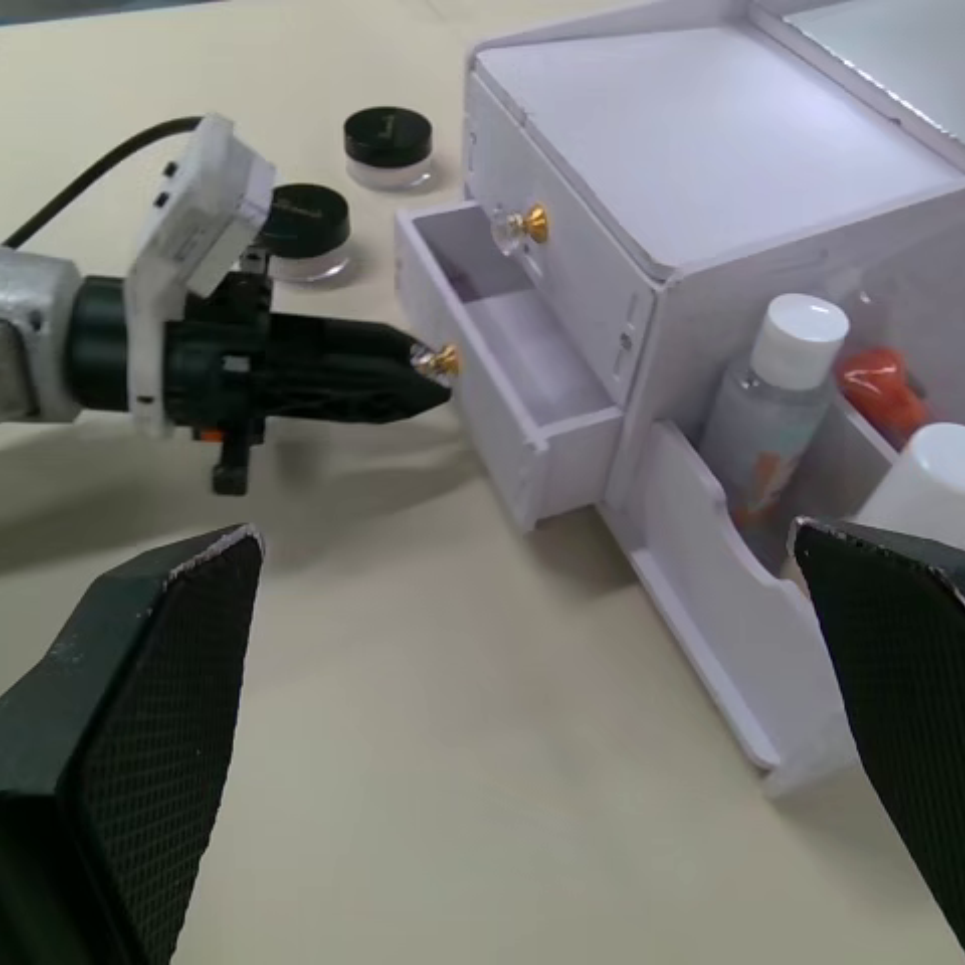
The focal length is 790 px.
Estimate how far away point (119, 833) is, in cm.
6.2
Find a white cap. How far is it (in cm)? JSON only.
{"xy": [805, 330], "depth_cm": 22.3}
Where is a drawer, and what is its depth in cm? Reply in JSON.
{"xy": [513, 346], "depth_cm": 34.4}
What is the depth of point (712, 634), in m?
0.264
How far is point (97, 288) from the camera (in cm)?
27.9
